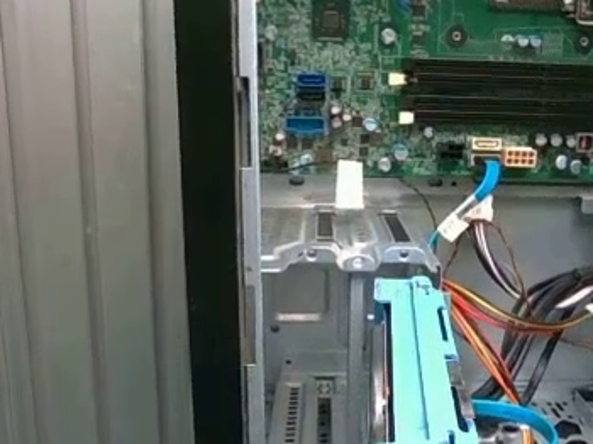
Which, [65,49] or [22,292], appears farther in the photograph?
[22,292]

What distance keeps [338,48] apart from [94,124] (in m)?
0.157

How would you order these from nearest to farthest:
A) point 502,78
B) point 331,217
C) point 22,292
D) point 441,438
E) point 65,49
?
1. point 441,438
2. point 331,217
3. point 502,78
4. point 65,49
5. point 22,292

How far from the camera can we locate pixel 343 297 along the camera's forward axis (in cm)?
44.0

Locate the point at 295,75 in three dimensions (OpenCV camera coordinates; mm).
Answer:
(1, -85, 400)

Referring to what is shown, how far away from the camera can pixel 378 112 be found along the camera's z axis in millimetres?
402

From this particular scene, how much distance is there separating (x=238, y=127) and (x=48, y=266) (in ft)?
0.825

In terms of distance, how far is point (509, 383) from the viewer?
369mm

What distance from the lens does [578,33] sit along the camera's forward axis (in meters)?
0.388

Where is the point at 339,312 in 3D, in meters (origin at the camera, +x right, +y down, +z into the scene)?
(0.029, 0.060, 0.443)

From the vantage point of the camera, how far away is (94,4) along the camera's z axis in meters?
0.419

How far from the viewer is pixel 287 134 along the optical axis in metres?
0.405

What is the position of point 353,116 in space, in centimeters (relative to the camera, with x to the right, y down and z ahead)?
(3.5, -6.3, 40.2)

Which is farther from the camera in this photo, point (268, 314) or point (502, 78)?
point (268, 314)

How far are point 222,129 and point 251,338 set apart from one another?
82 mm

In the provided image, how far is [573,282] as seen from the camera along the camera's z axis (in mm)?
373

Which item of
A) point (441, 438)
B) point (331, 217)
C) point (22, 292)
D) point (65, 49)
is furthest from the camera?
point (22, 292)

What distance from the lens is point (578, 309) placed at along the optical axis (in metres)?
0.378

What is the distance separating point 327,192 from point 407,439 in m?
0.279

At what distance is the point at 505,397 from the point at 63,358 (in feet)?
0.948

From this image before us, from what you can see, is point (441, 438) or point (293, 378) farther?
point (293, 378)

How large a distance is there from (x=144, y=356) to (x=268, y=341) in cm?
8.5

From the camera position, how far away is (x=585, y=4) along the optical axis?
1.250ft
